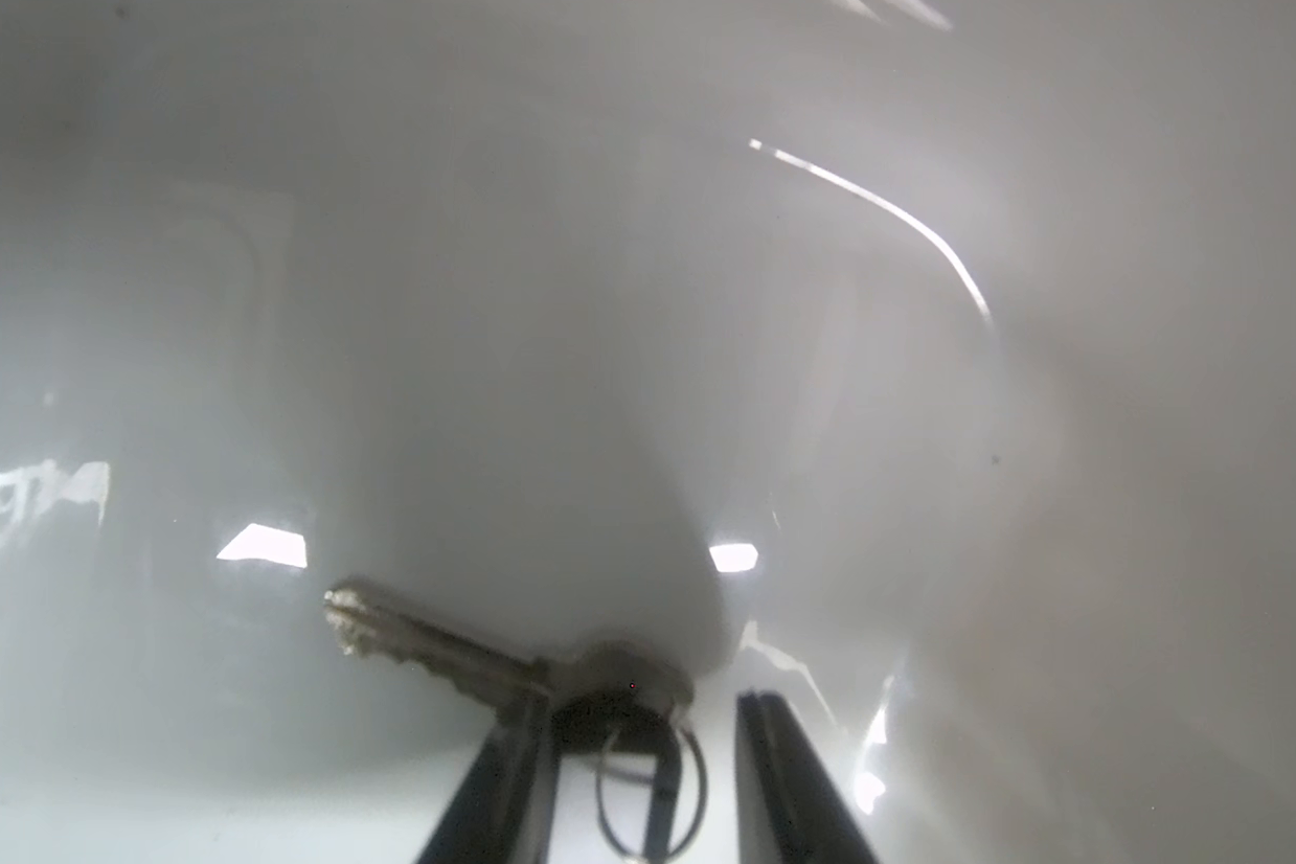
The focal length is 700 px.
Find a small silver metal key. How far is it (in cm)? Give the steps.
Location: (378, 623)
Edges: (328, 620), (687, 707)
Span in pixels = √((687 − 328)² + (707 − 620)²) = 369 px
True span ≈ 5.2 cm
Depth = focal length × true span ÷ span in pixels = 700 × 5.2 ÷ 369 = 9.9 cm
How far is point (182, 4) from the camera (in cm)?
7.4
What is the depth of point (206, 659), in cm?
9.0
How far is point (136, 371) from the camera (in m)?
0.080
